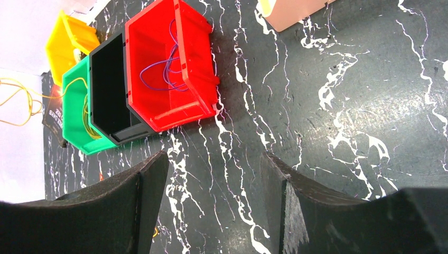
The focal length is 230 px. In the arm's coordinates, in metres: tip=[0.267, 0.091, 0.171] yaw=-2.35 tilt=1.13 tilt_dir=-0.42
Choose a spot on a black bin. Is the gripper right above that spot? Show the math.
Black bin: at (119, 123)
Where the gripper would land: (295, 157)
Offset right in the picture: about -0.334 m
Offset up in the picture: about 0.071 m
Picture right, in the arm's axes = (cos(yaw), sin(yaw)) = (cos(-2.35), sin(-2.35)) = (-0.703, -0.711)
Picture up, in the arm's axes = (-sin(yaw), cos(yaw)) = (0.711, -0.703)
Move = offset right * picture right + offset up * picture up = -0.334 * (-0.703, -0.711) + 0.071 * (0.711, -0.703) = (0.285, 0.188) m
Target = tip + move = (0.267, 0.091) + (0.285, 0.188) = (0.552, 0.279) m
Length of the move = sqrt(0.285^2 + 0.188^2) = 0.341 m
Lined up (within 0.02 m)? 0.341 >= 0.02, so no
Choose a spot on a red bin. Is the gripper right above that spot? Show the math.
Red bin: at (182, 108)
Where the gripper would land: (295, 157)
Offset right in the picture: about -0.144 m
Offset up in the picture: about 0.072 m
Picture right, in the arm's axes = (cos(yaw), sin(yaw)) = (cos(-2.35), sin(-2.35)) = (-0.703, -0.711)
Picture up, in the arm's axes = (-sin(yaw), cos(yaw)) = (0.711, -0.703)
Move = offset right * picture right + offset up * picture up = -0.144 * (-0.703, -0.711) + 0.072 * (0.711, -0.703) = (0.152, 0.052) m
Target = tip + move = (0.267, 0.091) + (0.152, 0.052) = (0.419, 0.143) m
Length of the move = sqrt(0.152^2 + 0.052^2) = 0.161 m
Lined up (within 0.02 m)? 0.161 >= 0.02, so no
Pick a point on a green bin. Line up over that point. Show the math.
Green bin: at (91, 145)
Where the gripper would land: (295, 157)
Offset right in the picture: about -0.413 m
Offset up in the picture: about 0.028 m
Picture right, in the arm's axes = (cos(yaw), sin(yaw)) = (cos(-2.35), sin(-2.35)) = (-0.703, -0.711)
Picture up, in the arm's axes = (-sin(yaw), cos(yaw)) = (0.711, -0.703)
Move = offset right * picture right + offset up * picture up = -0.413 * (-0.703, -0.711) + 0.028 * (0.711, -0.703) = (0.310, 0.274) m
Target = tip + move = (0.267, 0.091) + (0.310, 0.274) = (0.577, 0.365) m
Length of the move = sqrt(0.310^2 + 0.274^2) = 0.414 m
Already lined up (within 0.02 m)? 0.414 >= 0.02, so no
